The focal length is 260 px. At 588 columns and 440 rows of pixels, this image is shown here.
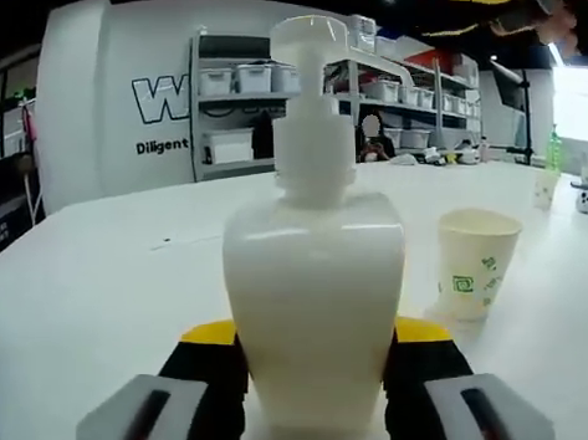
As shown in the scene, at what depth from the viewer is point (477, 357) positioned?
0.14 metres

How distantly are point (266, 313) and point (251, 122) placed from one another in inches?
119.88

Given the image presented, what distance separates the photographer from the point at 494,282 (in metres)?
0.16

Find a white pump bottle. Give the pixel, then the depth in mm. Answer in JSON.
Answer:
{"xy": [311, 303], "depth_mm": 80}

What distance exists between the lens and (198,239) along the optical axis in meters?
0.42

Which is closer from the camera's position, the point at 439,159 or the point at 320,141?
the point at 320,141

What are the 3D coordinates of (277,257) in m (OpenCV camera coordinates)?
(-0.005, 0.011, 0.079)

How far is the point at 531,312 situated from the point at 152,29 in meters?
3.33

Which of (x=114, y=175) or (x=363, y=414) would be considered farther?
(x=114, y=175)

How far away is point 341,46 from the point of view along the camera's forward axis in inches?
3.21

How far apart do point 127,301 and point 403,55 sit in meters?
4.45

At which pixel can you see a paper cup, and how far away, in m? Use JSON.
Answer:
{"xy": [476, 262], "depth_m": 0.158}

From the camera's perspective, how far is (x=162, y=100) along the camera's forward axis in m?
2.34

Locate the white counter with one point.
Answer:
(62,292)

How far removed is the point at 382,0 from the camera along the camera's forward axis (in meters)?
2.62

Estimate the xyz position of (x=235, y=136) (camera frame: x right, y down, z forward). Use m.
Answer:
(-0.555, -0.773, 2.330)

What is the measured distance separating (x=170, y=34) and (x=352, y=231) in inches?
124.51

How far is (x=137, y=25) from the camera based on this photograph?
1871mm

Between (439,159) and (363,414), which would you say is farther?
(439,159)

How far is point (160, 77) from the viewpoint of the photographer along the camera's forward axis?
7.352 feet
